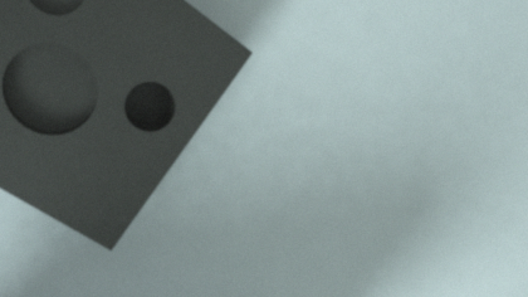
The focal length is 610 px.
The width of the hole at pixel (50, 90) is 41 millimetres.
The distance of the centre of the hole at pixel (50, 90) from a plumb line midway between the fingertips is 38 millimetres.
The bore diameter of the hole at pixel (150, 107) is 24 millimetres.
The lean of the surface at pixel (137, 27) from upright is 90°.
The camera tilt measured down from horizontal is 69°.
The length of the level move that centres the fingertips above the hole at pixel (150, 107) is 19 millimetres.
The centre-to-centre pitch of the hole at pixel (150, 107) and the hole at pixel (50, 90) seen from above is 45 millimetres.
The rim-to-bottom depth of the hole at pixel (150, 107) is 22 millimetres.
